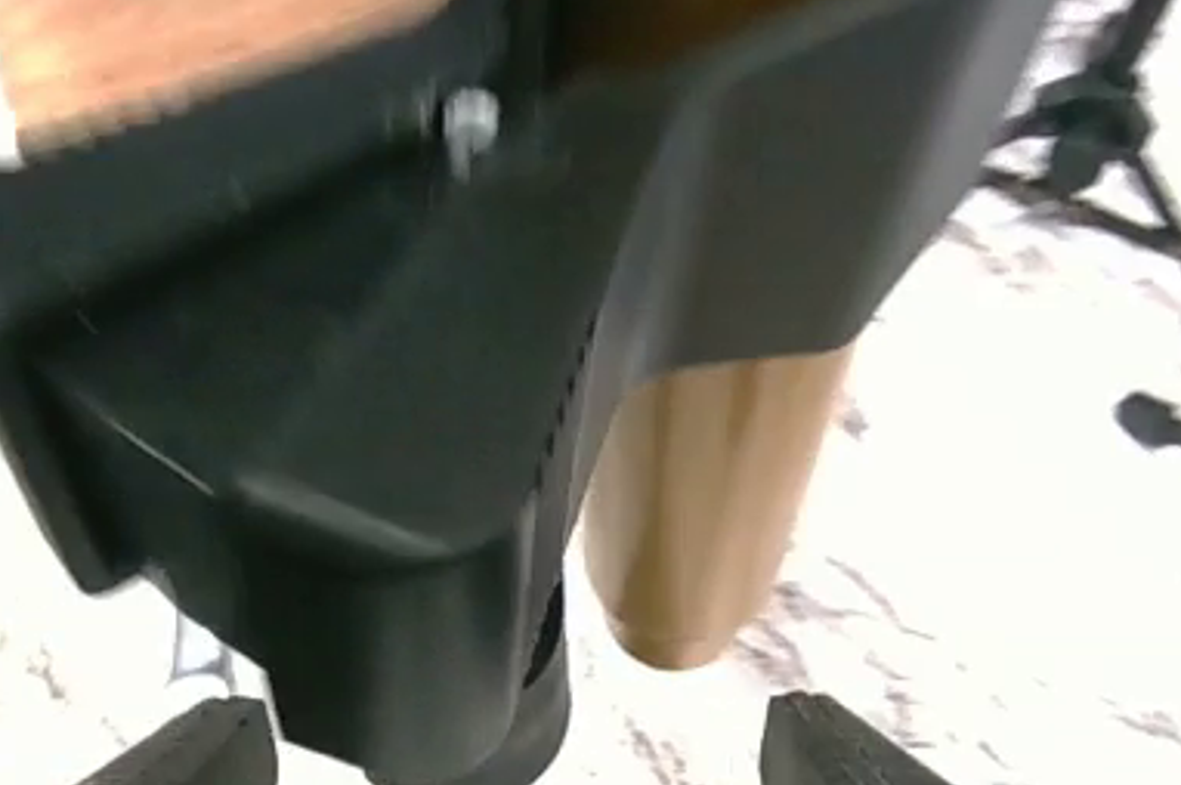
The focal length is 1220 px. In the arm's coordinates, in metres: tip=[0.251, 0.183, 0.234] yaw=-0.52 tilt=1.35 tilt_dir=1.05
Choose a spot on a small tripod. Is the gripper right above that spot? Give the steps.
Small tripod: at (1092, 115)
Where the gripper would land: (518, 723)
Error right in the image ≈ 0.192 m
Error up in the image ≈ 0.276 m
Image right, in the arm's axes = (cos(yaw), sin(yaw)) = (cos(-0.52), sin(-0.52)) = (0.868, -0.497)
Image up, in the arm's axes = (-sin(yaw), cos(yaw)) = (0.497, 0.868)
Move = error right · image right + error up · image up = 0.192 · (0.868, -0.497) + 0.276 · (0.497, 0.868) = (0.304, 0.144) m
Goal = tip + move = (0.251, 0.183) + (0.304, 0.144) = (0.555, 0.327) m
Distance to move = √(0.304² + 0.144²) = 0.336 m
Lined up (within 0.02 m)? 0.336 ≥ 0.02, so no
